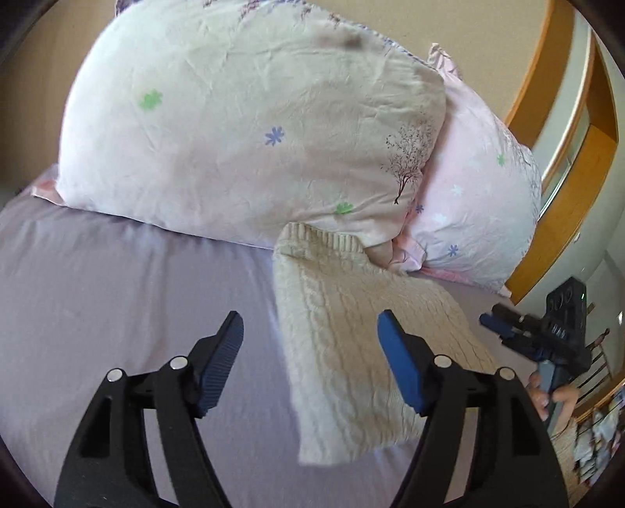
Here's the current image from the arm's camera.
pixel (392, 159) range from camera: 27 centimetres
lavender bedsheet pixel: (117, 297)
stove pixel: stove not visible
